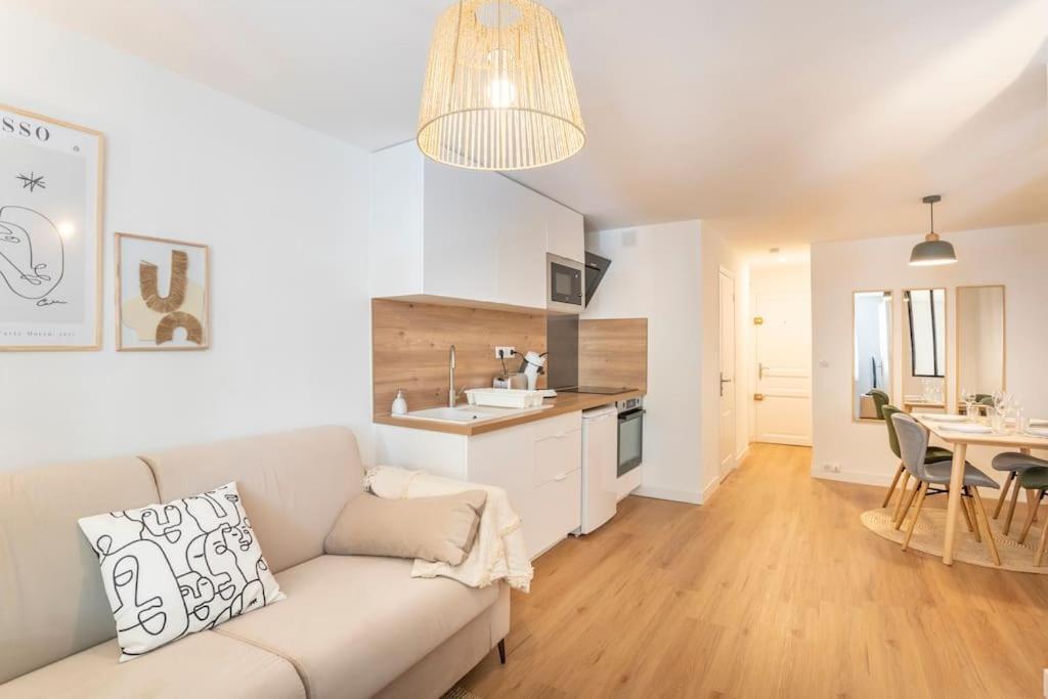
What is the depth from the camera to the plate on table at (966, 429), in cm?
331.2
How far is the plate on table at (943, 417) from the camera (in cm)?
377.1
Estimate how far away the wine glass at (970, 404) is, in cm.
398.4
